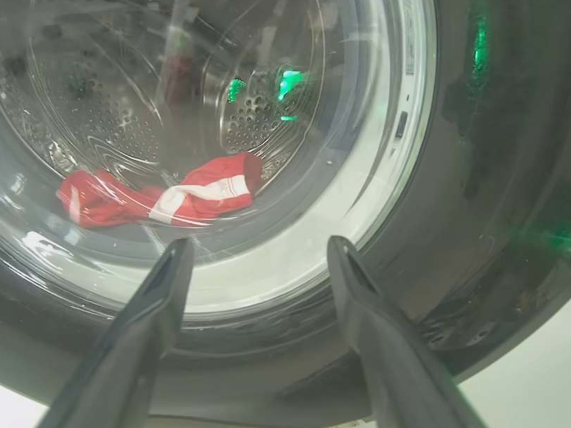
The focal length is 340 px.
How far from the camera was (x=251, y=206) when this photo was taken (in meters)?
0.343

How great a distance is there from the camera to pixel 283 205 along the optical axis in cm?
32.3

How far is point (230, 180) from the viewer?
0.351 meters

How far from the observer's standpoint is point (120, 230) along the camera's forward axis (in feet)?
1.014

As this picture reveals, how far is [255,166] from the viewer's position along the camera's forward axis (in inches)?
13.81

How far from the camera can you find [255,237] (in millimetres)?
319

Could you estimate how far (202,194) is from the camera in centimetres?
34.7

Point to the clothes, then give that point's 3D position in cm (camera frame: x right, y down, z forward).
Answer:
(161, 195), at (-12.7, -1.8, 34.0)
